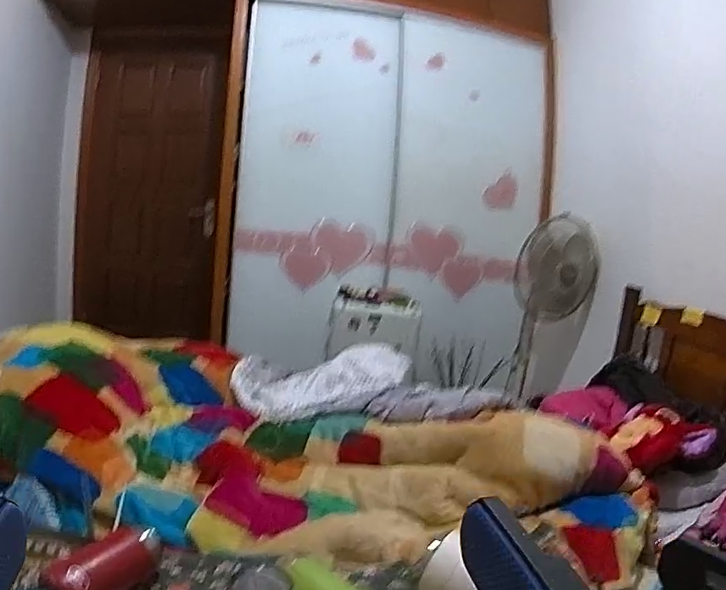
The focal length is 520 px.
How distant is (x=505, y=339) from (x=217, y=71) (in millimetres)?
2103

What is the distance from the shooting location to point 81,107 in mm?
2569

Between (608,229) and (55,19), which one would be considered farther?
(55,19)

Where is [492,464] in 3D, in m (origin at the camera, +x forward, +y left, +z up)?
(0.859, -0.235, -0.285)

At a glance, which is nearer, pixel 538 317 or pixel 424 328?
pixel 538 317

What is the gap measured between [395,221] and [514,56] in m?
1.082

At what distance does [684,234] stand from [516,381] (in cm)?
103.7

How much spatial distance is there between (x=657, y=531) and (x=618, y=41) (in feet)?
6.081

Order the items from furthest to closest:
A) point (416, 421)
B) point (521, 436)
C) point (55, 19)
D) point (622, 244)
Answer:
1. point (55, 19)
2. point (622, 244)
3. point (416, 421)
4. point (521, 436)

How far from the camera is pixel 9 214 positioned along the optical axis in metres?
1.986

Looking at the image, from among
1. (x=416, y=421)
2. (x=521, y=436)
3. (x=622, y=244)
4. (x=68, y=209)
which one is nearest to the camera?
(x=521, y=436)

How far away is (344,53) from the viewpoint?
7.365 feet

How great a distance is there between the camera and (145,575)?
0.409 meters

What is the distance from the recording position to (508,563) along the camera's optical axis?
9.0 cm

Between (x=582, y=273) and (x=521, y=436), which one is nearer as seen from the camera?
(x=521, y=436)

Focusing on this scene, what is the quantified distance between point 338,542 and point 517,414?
43.2cm

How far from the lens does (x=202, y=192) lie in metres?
2.768

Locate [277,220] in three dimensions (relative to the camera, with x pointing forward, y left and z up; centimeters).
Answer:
(230.1, 37.3, 33.6)

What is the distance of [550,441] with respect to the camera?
876 mm

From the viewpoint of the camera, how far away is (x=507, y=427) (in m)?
0.899

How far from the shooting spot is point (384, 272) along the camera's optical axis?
2406 mm

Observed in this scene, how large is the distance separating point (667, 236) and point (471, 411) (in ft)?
3.813

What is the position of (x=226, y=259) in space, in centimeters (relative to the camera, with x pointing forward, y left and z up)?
(224.8, 59.5, 16.2)
